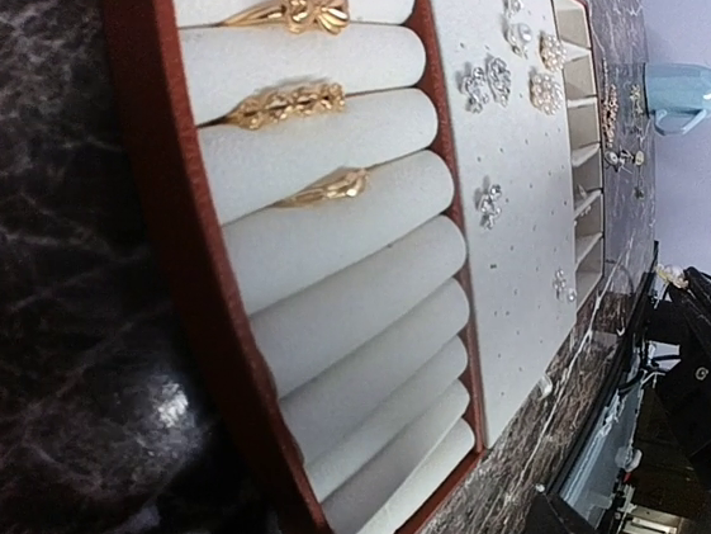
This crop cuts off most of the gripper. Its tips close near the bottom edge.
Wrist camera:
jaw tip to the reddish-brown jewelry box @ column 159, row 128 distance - 94 millimeters
